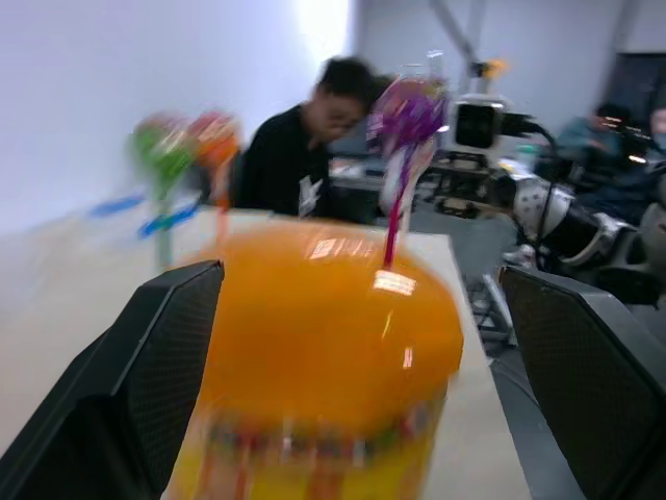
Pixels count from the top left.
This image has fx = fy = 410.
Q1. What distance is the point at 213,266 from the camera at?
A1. It's about 9.8 centimetres away.

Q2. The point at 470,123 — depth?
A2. 36.9 centimetres from the camera.

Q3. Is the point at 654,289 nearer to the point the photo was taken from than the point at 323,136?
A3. Yes.

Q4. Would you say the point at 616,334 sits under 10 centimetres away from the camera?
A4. Yes.

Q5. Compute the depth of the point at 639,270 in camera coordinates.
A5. It's 37.4 centimetres away.

